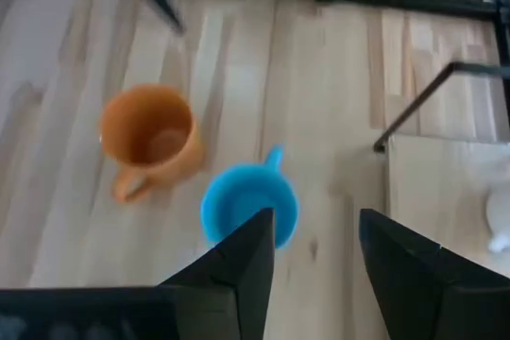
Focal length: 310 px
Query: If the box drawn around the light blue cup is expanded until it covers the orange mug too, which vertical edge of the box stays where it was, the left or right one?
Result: right
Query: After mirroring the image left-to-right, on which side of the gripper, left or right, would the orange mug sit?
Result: right
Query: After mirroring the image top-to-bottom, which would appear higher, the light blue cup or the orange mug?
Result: the light blue cup
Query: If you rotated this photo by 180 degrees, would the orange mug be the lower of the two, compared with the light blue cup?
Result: yes
